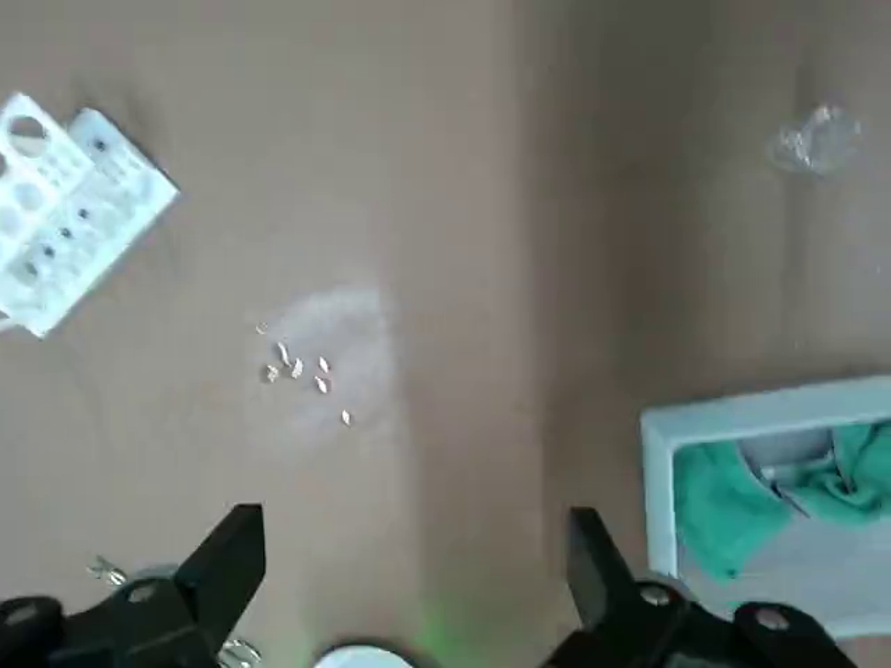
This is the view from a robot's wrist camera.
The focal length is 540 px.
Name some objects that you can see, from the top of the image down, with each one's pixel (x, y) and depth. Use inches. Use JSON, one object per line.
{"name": "white perforated plastic plate", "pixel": [102, 194], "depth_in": 19.6}
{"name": "green cloth", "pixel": [855, 490], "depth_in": 22.3}
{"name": "green cloth", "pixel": [724, 514], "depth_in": 22.5}
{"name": "small shiny metal piece", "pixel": [103, 569], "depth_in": 25.6}
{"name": "light gray plastic bin", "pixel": [838, 575], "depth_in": 24.1}

